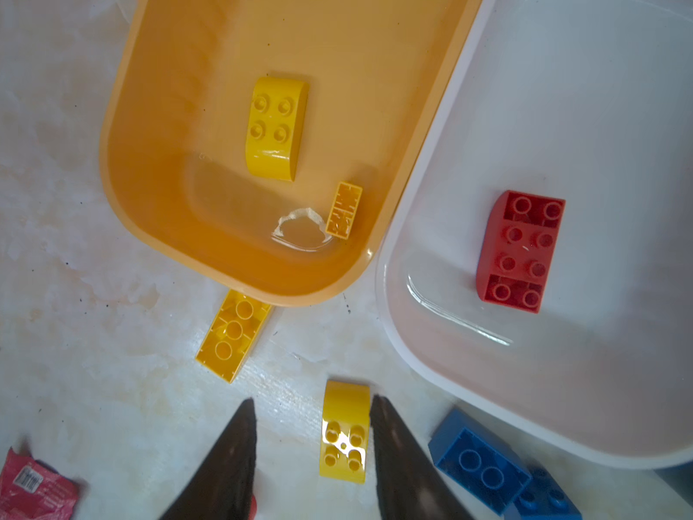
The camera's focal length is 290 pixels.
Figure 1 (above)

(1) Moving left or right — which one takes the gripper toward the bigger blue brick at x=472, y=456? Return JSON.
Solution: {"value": "right"}
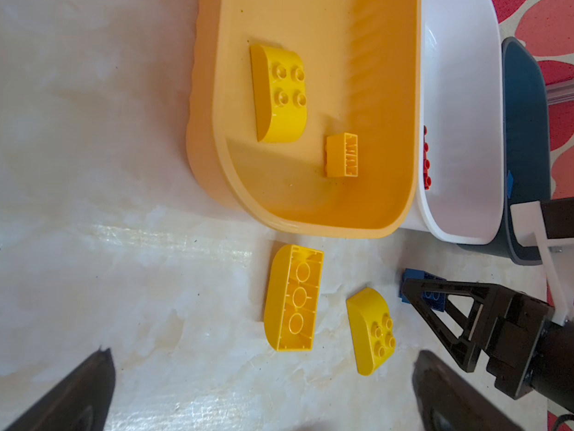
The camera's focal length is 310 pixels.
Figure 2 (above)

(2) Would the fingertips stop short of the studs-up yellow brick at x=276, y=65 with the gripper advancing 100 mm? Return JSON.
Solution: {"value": true}
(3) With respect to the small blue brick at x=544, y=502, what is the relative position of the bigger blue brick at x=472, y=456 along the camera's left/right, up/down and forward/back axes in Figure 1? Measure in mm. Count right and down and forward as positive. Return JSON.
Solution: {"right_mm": -37, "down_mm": -19, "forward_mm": 10}
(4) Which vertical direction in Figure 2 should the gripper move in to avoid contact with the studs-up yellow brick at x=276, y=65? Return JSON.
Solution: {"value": "down"}
